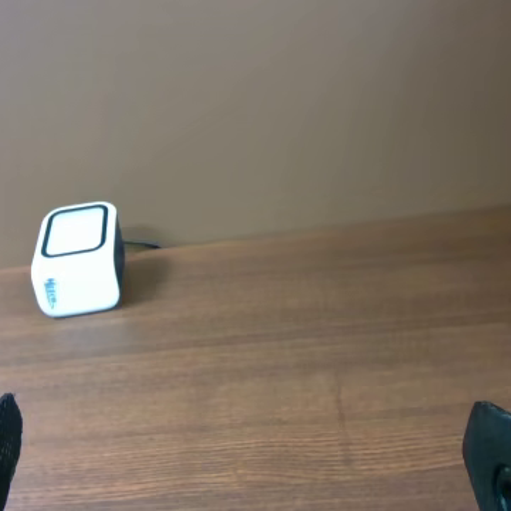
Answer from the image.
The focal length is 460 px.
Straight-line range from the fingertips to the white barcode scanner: 43 cm.
